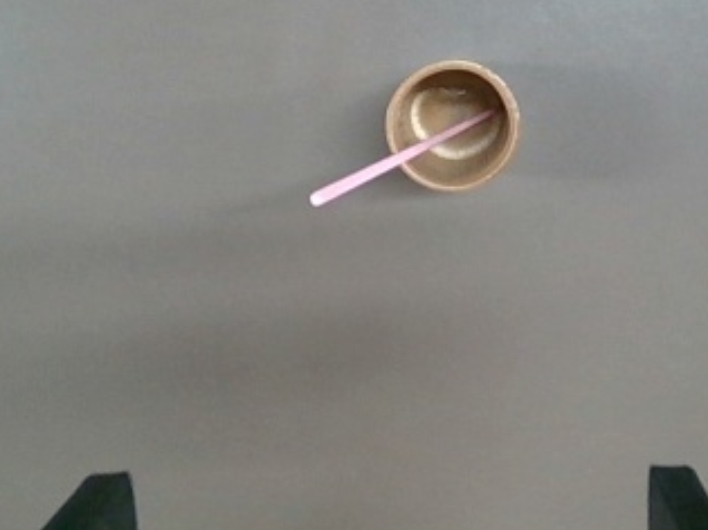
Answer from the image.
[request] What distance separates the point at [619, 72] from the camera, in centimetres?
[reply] 61.4 centimetres.
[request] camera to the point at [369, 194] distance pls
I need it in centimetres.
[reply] 66.0 centimetres.
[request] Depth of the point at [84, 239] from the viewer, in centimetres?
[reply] 69.8 centimetres.
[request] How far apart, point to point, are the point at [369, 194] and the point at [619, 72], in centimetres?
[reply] 20.7 centimetres.
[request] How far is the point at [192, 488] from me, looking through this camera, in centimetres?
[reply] 73.1 centimetres.
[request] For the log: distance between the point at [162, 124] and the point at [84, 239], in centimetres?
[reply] 11.0 centimetres.
